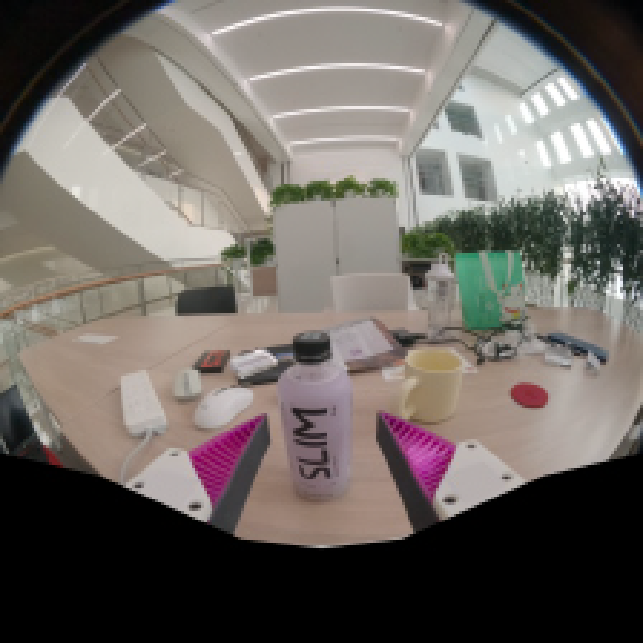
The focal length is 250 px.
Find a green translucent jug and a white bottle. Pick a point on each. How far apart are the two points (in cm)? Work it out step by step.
Green translucent jug: pixel (489, 288), depth ~ 66.9 cm
White bottle: pixel (317, 397), depth ~ 16.5 cm
Gap in the image plane ~ 55.7 cm
Depth gap = 66.9 - 16.5 = 50.4 cm
Total distance = sqrt(gap in the image plane**2 + depth gap**2) = sqrt(55.7**2 + 50.4**2) = 75.1 cm
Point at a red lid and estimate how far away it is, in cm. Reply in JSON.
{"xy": [529, 394], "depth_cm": 31.9}
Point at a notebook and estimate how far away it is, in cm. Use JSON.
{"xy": [365, 345], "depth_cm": 59.4}
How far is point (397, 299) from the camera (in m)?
1.187
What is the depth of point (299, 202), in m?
2.879
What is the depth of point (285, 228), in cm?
295.0
